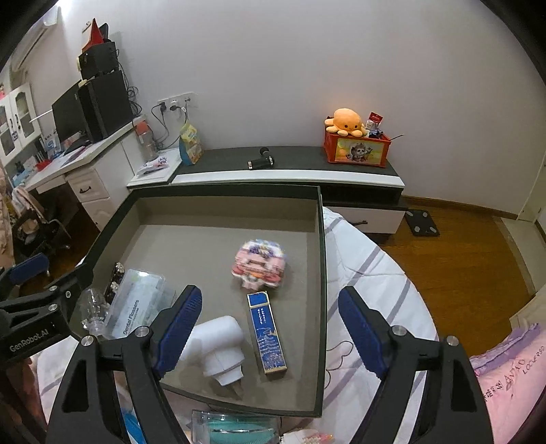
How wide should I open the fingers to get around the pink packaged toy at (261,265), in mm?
53 mm
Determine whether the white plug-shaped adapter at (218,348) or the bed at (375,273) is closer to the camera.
the white plug-shaped adapter
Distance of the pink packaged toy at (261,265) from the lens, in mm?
209 mm
